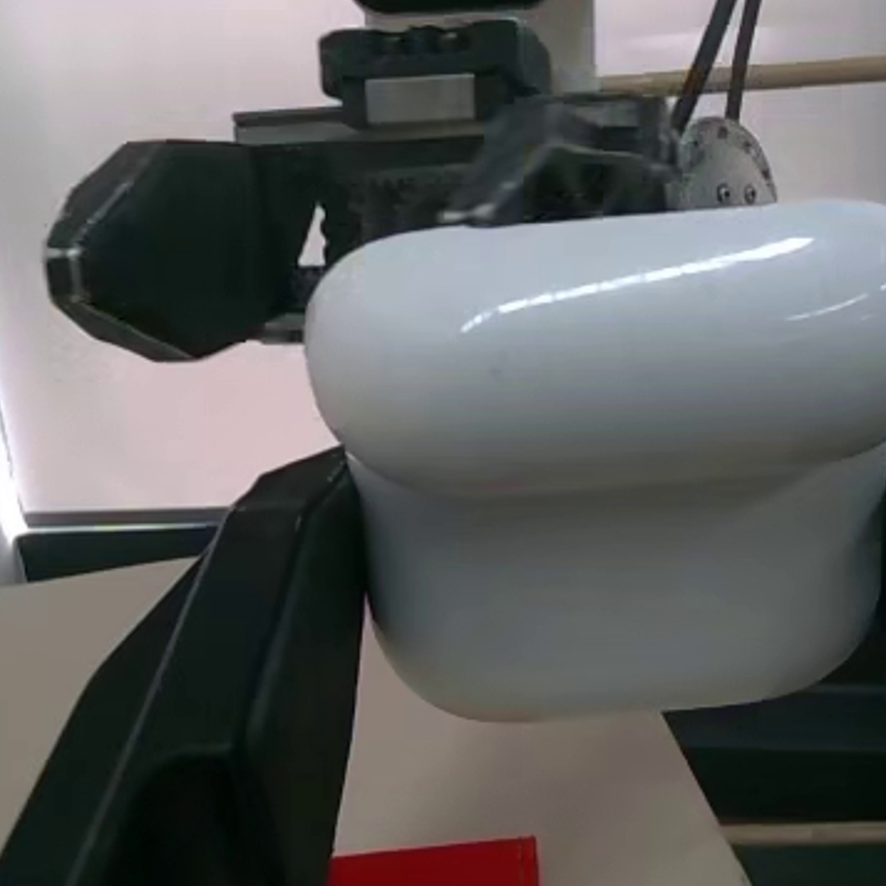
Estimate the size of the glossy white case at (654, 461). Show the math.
Actual size ≈ 4.6 cm
Edges: (358, 483), (885, 444)
Apparent size = √((885 - 358)² + (483 - 444)²) = 528 px
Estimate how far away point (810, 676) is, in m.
0.092
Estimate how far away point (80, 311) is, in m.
0.124
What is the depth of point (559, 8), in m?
0.181
